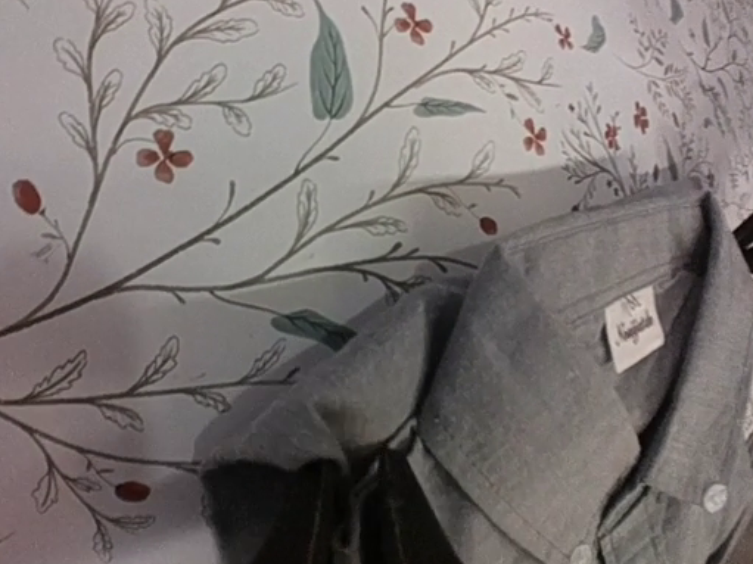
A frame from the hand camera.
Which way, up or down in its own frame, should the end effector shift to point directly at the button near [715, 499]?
Down.

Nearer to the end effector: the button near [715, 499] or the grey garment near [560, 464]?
The grey garment.

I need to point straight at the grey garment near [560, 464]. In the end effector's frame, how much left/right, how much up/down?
Right: 0.056 m; down: 0.026 m.

